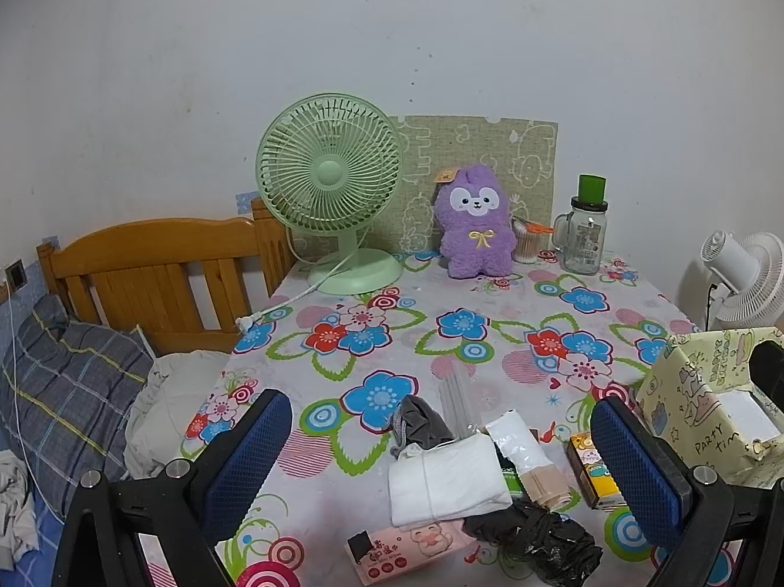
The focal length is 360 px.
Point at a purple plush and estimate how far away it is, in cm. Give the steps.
Location: (472, 211)
Endpoints: (443, 227), (508, 216)
Apparent size = sqrt((508 - 443)^2 + (227 - 216)^2) = 66 px
Real size ≈ 12.2 cm
Distance = focal length * real size / apparent size = 360 * 12.2 / 66 = 66.5 cm
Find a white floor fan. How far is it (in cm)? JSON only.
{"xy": [743, 285], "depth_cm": 65.3}
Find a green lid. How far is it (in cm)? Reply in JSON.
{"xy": [589, 185], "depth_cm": 59.6}
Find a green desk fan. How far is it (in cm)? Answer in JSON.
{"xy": [329, 161], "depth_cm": 45.0}
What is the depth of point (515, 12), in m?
0.55
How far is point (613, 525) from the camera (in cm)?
22.4
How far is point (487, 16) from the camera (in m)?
0.56
